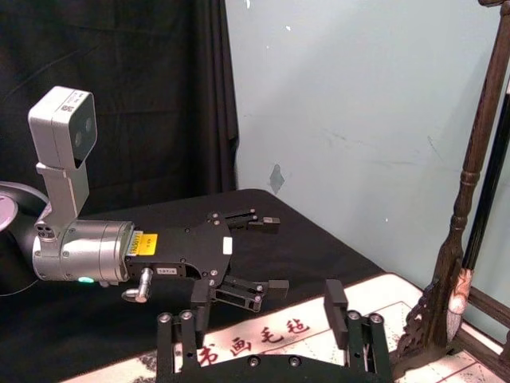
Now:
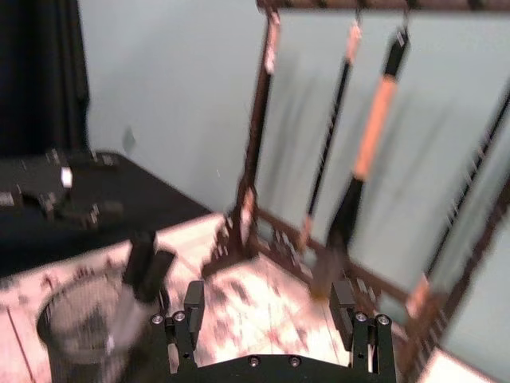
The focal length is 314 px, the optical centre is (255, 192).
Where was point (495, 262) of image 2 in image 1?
out of view
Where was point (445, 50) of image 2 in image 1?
out of view
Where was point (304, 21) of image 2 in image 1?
out of view
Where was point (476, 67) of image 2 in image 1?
out of view
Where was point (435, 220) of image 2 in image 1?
out of view
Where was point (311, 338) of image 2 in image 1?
out of view
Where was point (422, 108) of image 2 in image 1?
out of view
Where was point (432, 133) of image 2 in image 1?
out of view
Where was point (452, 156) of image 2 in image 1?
out of view
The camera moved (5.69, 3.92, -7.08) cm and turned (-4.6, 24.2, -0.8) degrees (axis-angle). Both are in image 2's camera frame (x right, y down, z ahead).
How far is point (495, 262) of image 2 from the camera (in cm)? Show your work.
Same point in image 1: out of view, so can't triangulate
Estimated depth ≈ 40.8 cm
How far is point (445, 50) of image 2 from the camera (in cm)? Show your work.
Same point in image 1: out of view, so can't triangulate
Estimated depth ≈ 38.9 cm
